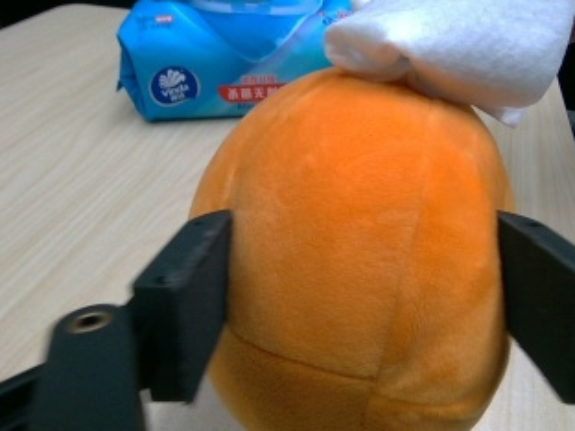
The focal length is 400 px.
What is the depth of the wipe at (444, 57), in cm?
9.2
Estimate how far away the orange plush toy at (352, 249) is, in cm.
8.5
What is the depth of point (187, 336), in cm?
6.6
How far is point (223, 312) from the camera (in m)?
0.08
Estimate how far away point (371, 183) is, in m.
0.08
